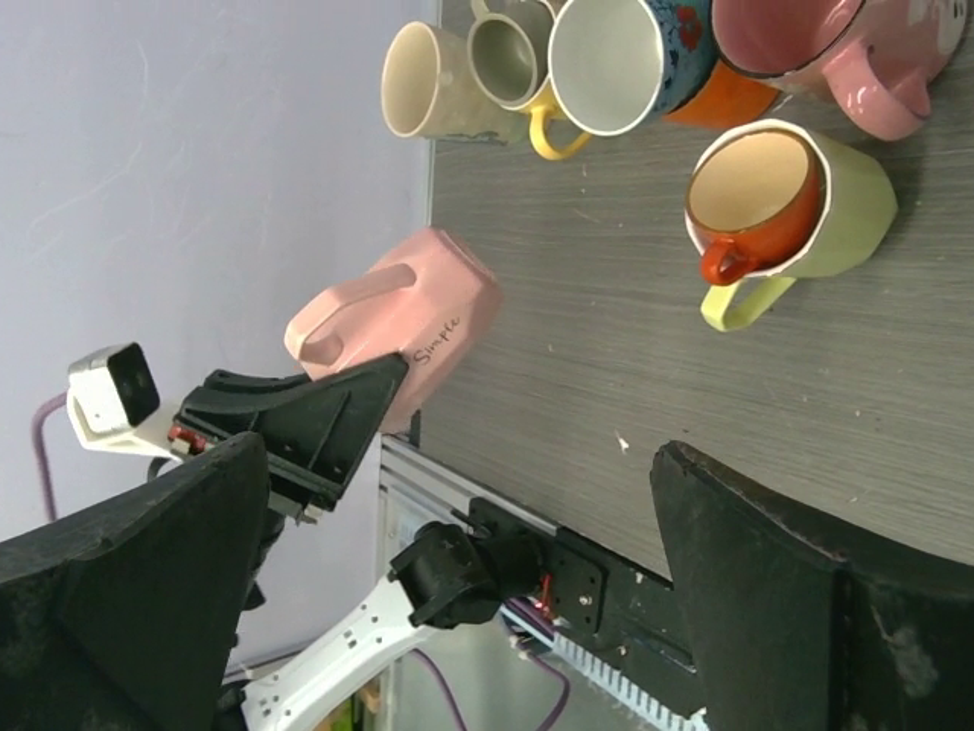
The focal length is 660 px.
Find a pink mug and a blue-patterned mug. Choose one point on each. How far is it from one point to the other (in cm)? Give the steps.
Pink mug: at (419, 308), depth: about 36.1 cm
Blue-patterned mug: at (633, 49), depth: about 37.2 cm
Offset across the image: about 19.1 cm
Depth offset = 37.2 - 36.1 = 1.1 cm
Distance = sqrt(offset across the image^2 + depth offset^2) = sqrt(19.1^2 + 1.1^2) = 19.1 cm
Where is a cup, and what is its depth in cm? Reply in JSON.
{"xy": [857, 198], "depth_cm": 33.6}
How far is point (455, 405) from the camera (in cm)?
77.2
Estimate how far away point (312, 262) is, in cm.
80.0
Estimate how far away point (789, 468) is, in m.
0.457
